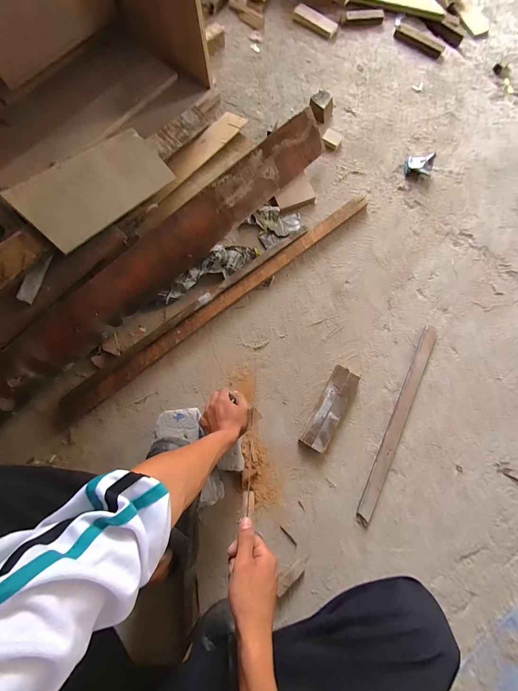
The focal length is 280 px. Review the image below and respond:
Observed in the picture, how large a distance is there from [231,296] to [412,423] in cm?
54.7

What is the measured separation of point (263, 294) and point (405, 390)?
434mm

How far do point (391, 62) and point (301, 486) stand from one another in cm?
136.2

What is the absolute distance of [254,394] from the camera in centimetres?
67.6

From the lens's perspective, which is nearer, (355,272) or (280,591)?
(280,591)

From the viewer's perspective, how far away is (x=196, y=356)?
707 mm

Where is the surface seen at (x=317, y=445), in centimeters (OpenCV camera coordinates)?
(13.5, 23.3, 64.2)

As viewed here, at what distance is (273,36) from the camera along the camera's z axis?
971 millimetres

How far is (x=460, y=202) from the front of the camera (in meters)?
0.806

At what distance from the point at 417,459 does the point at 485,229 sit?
0.671m

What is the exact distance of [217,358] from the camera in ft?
2.328

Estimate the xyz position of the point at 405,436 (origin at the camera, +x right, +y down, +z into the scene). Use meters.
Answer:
(0.351, 0.217, 0.662)

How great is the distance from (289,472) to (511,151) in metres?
1.142

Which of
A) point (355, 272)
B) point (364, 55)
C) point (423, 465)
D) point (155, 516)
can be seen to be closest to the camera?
point (155, 516)

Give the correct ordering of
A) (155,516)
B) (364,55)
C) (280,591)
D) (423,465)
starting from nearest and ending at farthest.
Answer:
(155,516), (280,591), (423,465), (364,55)

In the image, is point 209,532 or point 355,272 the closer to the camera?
point 209,532

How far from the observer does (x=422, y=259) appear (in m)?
0.768

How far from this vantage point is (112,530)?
0.240m

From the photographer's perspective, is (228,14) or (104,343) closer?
(104,343)

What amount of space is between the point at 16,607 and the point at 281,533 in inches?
21.69

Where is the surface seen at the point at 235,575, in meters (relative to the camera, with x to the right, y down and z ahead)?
(-0.030, 0.291, 0.350)

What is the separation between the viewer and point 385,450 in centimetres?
64.6

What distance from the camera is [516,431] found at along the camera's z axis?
0.669 m
